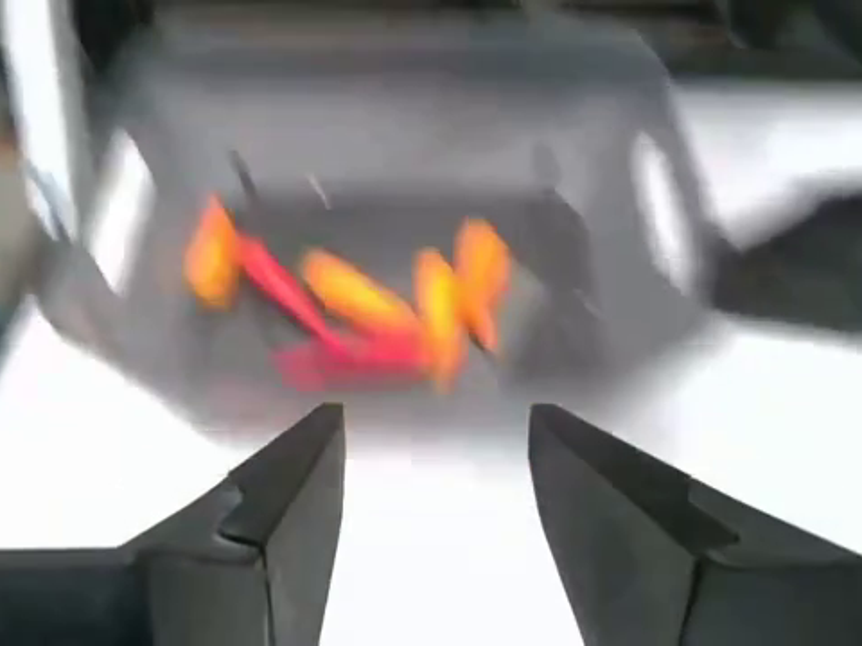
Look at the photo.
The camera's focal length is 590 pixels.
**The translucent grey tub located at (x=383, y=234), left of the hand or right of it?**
left

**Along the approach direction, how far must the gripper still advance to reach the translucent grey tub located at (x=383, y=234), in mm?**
165

